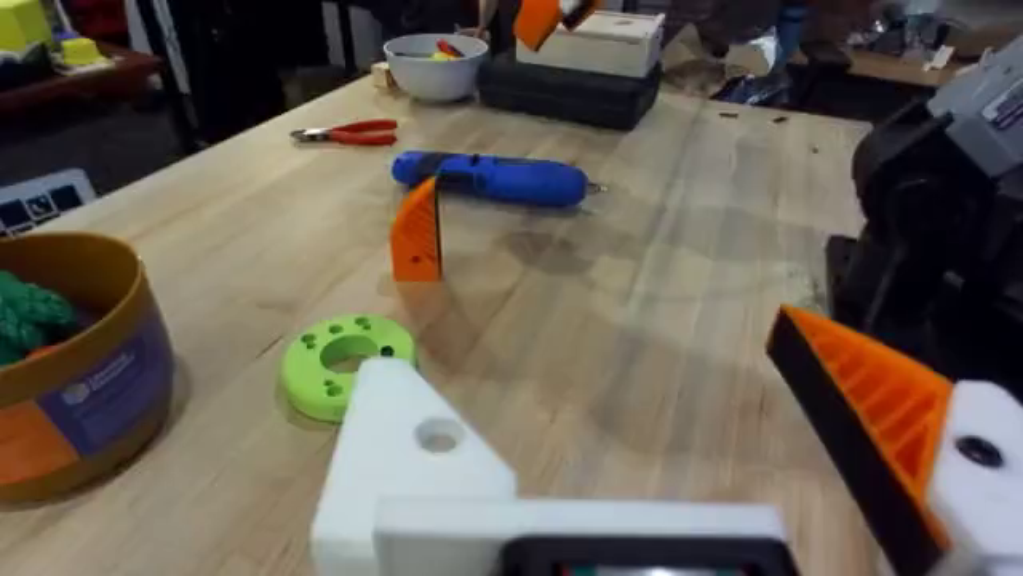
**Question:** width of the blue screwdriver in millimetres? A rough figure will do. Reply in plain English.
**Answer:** I'd estimate 40 mm.

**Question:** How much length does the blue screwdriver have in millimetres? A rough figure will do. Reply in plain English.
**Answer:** Somewhere around 208 mm.

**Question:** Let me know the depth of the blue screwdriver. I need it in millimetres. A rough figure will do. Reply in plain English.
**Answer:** Around 584 mm.

